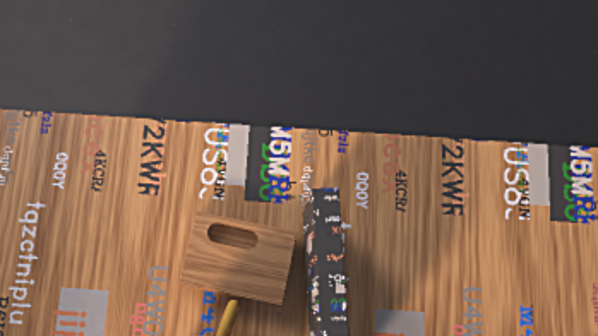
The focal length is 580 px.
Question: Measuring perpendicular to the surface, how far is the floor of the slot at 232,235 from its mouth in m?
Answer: 0.011

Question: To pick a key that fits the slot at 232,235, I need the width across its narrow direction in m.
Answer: 0.021

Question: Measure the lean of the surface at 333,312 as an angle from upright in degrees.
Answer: 90

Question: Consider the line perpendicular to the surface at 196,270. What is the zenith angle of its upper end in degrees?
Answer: 0

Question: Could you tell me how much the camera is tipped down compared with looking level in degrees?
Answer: 73

